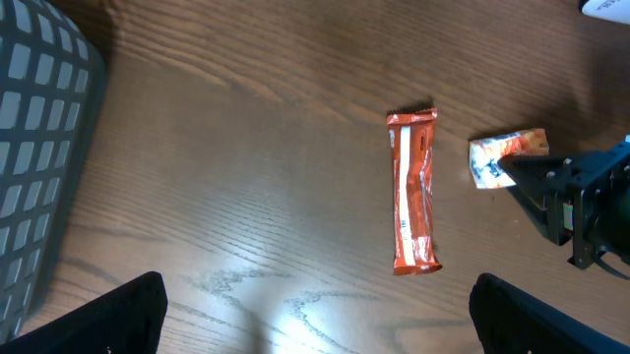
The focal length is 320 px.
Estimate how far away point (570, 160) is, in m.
0.280
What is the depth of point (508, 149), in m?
0.329
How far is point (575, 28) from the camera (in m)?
0.349
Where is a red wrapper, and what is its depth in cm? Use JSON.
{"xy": [411, 127], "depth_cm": 34.2}
